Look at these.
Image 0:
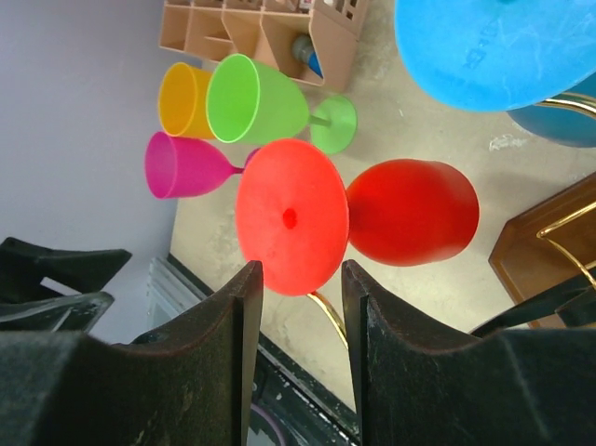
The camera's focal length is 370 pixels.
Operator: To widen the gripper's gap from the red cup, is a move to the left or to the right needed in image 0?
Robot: left
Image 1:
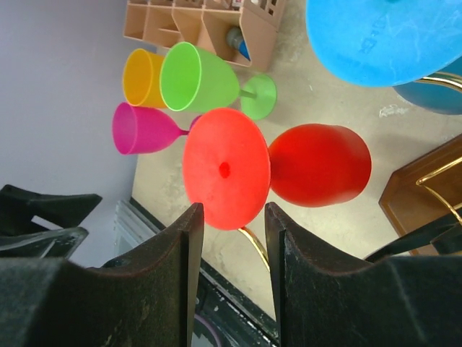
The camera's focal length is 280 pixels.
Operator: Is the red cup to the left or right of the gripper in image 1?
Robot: right
